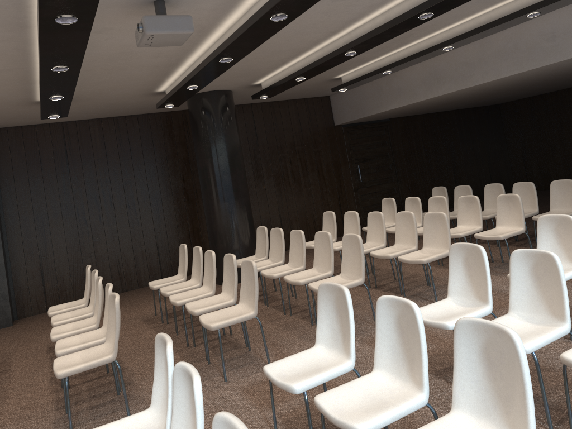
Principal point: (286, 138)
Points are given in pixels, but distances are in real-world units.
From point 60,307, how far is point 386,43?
17.9ft

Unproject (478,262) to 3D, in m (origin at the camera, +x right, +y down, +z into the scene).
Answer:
(1.45, 0.93, 3.68)

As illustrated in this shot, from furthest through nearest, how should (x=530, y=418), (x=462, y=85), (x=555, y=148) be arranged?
(x=555, y=148), (x=462, y=85), (x=530, y=418)

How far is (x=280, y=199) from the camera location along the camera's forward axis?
10.3m

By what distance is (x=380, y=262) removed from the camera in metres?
7.66

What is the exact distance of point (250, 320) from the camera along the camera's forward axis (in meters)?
5.78

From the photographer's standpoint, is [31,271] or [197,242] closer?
[31,271]

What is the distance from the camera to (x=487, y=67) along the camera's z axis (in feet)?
23.9

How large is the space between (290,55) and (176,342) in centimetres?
374

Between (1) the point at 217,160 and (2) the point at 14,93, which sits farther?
(1) the point at 217,160

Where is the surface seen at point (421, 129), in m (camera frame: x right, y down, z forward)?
(3.39, -0.23, 12.24)

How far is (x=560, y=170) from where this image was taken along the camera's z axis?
1223 cm

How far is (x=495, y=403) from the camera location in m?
2.10

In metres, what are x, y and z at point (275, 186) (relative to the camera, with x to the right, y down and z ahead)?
(-0.22, 1.01, 10.28)

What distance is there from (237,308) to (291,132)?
6230mm

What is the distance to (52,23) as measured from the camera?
10.8 feet

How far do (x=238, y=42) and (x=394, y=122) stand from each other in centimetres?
798

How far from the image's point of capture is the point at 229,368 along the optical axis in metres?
4.43

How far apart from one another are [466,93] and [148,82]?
213 inches

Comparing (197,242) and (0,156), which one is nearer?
(0,156)

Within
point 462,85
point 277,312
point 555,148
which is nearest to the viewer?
point 277,312

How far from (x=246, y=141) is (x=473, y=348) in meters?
8.13

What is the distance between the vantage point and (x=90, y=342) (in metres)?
4.31
